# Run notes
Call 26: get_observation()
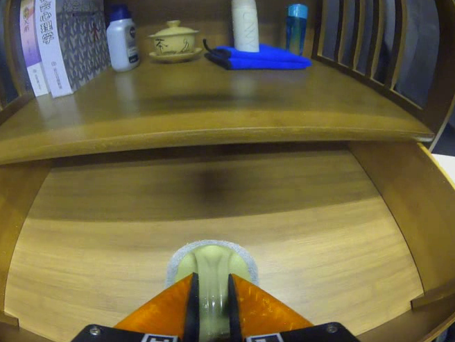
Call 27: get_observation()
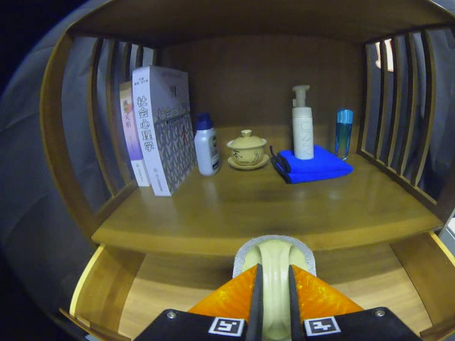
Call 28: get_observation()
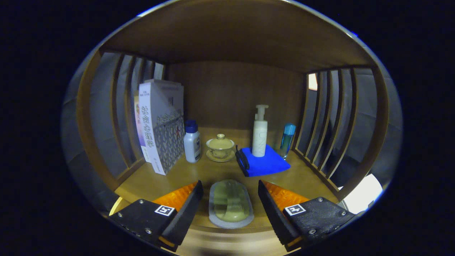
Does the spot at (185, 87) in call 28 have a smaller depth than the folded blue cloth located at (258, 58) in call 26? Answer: Nope
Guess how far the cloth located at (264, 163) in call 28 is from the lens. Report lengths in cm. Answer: 30.5
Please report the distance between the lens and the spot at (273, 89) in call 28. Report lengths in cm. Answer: 37.5
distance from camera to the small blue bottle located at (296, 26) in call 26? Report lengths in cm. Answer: 30.0
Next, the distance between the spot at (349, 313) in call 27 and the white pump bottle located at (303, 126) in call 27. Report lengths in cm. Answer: 38.7
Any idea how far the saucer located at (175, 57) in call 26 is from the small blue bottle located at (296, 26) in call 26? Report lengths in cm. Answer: 21.7
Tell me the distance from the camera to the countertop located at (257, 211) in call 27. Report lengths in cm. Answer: 27.2
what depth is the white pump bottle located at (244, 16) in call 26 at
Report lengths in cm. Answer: 28.9
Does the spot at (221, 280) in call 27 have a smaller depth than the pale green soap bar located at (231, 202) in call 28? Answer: Nope
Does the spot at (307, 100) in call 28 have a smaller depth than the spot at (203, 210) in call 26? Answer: Nope
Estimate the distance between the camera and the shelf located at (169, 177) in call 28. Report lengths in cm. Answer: 24.5
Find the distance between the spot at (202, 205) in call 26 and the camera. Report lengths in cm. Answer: 23.4
